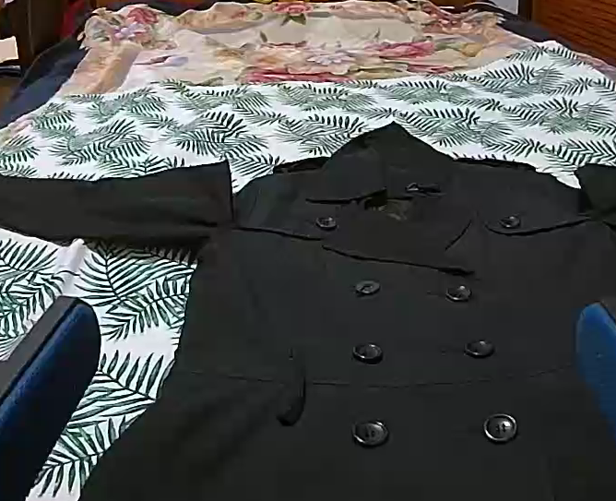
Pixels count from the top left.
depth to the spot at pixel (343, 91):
110 centimeters
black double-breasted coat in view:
yes
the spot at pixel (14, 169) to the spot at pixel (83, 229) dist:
28 centimeters
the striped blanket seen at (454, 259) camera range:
not in the image
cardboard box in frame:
no
